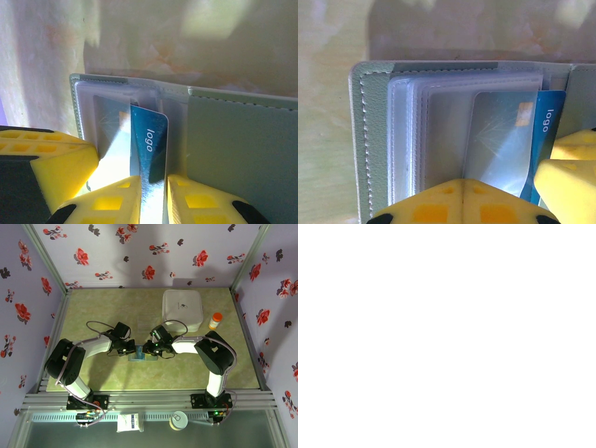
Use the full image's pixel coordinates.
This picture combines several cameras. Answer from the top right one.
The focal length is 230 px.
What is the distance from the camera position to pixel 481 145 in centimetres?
9.2

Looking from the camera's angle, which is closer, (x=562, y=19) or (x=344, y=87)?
(x=344, y=87)

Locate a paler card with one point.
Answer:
(498,137)

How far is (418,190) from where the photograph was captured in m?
0.086

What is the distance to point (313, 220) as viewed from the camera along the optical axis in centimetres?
8.7

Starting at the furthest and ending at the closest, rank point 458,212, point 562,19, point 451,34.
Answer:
point 562,19 > point 451,34 > point 458,212

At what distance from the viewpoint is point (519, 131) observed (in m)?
0.100

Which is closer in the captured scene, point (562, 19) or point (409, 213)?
point (409, 213)

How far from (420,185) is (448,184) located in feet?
0.033

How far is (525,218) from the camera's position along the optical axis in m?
0.062

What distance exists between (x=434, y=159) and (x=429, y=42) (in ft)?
0.140

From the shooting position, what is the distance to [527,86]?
0.094 meters

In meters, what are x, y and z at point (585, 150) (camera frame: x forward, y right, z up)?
(0.112, 0.070, -0.019)

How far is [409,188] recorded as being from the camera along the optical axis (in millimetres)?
86

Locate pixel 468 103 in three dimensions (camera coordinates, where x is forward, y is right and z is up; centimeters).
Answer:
(8.3, 0.8, 0.3)

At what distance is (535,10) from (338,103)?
8.9 centimetres

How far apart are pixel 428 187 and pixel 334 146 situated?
36 mm

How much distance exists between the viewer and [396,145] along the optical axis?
0.260 feet
